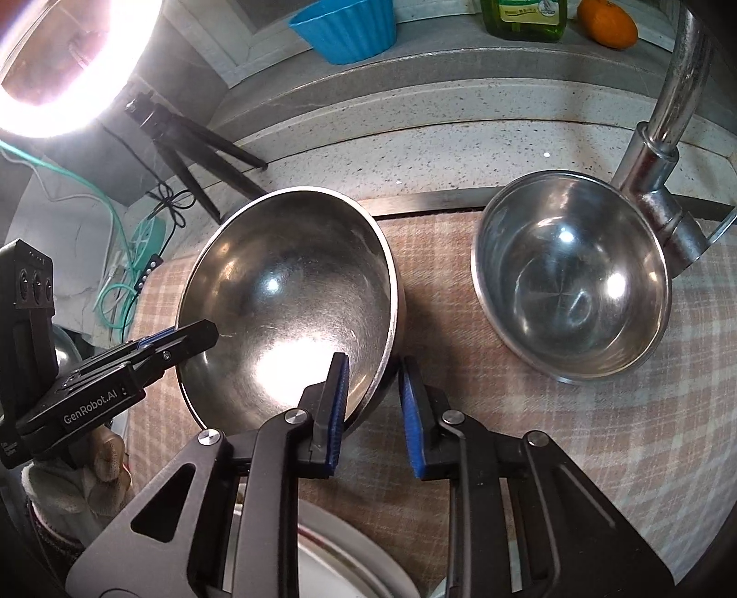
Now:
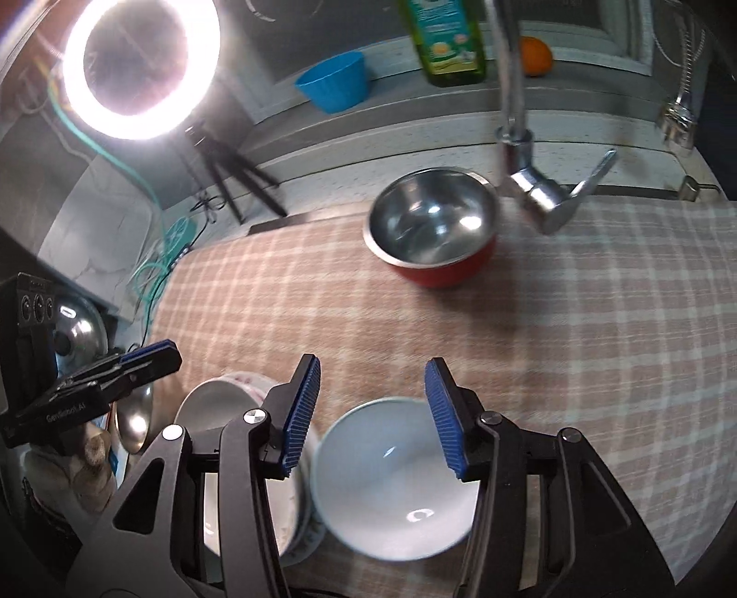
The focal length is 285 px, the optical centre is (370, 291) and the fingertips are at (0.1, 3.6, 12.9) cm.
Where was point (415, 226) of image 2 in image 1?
[528, 251]
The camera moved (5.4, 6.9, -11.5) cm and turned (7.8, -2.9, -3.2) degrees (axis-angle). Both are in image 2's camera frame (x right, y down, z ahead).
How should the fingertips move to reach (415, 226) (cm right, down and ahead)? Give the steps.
In image 1: (528, 251)
Lens distortion: too large to triangulate
Depth by eye ≈ 25.0 cm
Right of the camera ≈ 4.0 cm
Down from the camera ≈ -5.9 cm
From the fingertips = (right, down, depth) − fingertips = (4.0, -5.9, 25.0) − (0.1, 3.6, 12.9) = (3.9, -9.5, 12.1) cm
Between the fingers? no
